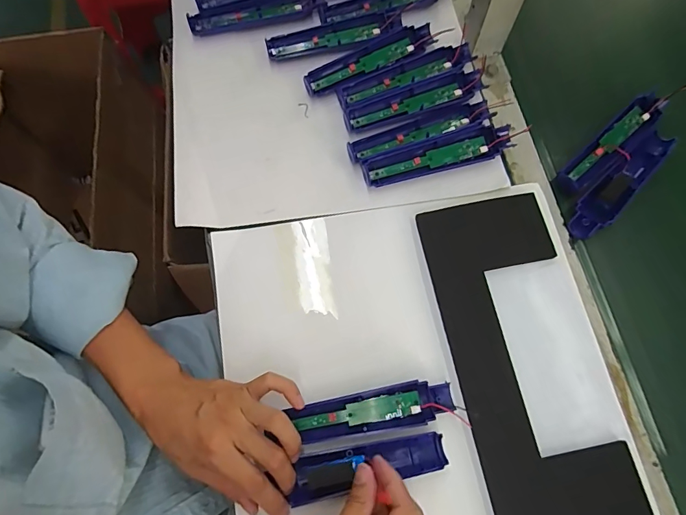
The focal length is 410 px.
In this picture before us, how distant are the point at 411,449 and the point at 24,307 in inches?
14.02

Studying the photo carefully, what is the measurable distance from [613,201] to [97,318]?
0.54m

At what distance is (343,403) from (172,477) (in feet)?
0.59

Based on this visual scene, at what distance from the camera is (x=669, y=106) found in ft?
1.58

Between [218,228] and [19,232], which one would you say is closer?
[19,232]

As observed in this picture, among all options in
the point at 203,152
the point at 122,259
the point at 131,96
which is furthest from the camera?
the point at 131,96

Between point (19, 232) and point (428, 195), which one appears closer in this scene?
point (19, 232)

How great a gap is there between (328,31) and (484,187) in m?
0.28

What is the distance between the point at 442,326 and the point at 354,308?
0.09m

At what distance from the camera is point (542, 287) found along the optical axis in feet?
1.41

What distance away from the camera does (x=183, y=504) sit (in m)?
0.38

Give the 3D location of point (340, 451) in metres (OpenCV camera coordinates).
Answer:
(-0.003, 0.174, 0.369)

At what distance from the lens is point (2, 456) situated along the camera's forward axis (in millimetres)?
241

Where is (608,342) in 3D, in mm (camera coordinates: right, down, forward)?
(269, 86, 419)

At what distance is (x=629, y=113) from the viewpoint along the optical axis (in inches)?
19.37

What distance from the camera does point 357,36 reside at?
52.2 centimetres

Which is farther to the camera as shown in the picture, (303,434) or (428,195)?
(428,195)

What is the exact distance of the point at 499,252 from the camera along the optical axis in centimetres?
44.0

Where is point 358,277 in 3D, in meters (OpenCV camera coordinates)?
(0.016, 0.021, 0.442)

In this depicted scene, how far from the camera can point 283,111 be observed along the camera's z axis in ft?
1.61

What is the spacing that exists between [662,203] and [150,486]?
61.7 cm

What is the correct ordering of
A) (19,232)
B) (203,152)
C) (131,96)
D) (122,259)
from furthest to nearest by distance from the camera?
(131,96) → (203,152) → (122,259) → (19,232)

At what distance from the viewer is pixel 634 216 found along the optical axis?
0.49 m
